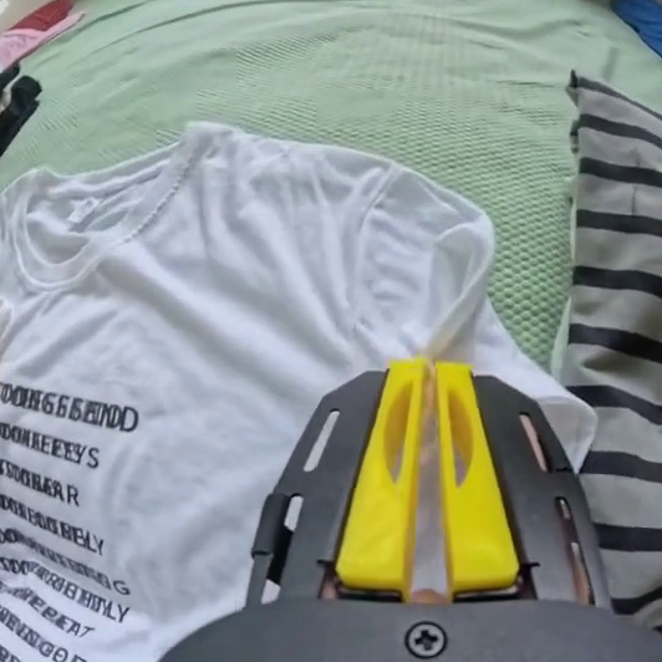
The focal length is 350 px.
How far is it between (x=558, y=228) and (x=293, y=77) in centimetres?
29.7

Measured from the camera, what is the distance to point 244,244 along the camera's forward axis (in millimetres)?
228

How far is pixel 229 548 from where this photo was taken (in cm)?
16.2

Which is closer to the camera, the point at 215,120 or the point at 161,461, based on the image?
the point at 161,461

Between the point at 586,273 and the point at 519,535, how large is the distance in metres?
0.166

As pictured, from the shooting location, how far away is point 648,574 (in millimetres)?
86

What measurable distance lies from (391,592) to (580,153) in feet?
0.801

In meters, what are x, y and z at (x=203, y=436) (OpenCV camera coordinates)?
(-0.073, 0.055, 0.186)

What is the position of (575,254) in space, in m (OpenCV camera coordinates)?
(0.136, -0.049, 0.163)

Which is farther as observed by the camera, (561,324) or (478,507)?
(561,324)

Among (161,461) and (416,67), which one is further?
(416,67)

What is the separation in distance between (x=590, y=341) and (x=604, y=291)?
31mm

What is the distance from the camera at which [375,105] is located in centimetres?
28.1

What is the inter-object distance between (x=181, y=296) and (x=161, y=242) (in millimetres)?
53

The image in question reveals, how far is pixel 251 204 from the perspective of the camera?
241 mm

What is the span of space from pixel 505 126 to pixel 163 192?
0.293 meters

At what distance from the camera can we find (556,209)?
221 mm

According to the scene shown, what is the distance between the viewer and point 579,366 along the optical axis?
0.469 ft

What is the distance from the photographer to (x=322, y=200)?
0.775 ft

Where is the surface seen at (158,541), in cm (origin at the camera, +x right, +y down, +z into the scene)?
(-10.7, 11.2, 16.9)

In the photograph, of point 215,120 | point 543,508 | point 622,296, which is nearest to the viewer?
point 543,508

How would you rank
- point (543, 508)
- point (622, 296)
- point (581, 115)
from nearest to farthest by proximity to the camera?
point (543, 508) → point (622, 296) → point (581, 115)

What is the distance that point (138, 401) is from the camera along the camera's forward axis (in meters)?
0.199
